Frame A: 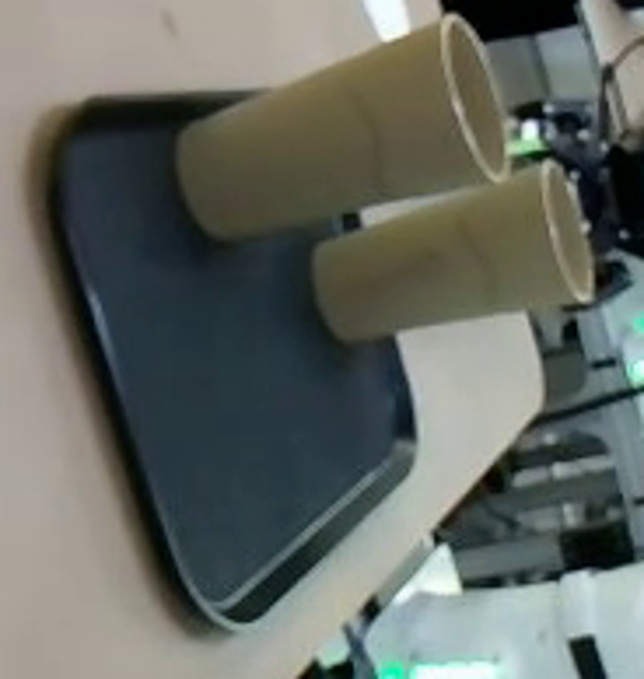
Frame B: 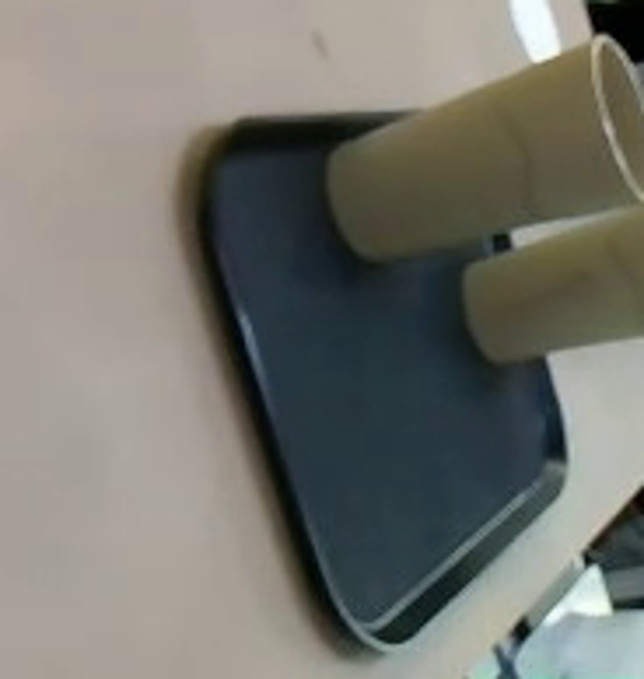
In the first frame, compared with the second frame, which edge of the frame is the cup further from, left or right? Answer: Right
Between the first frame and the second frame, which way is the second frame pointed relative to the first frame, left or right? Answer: Left
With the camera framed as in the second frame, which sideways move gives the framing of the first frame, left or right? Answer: Right
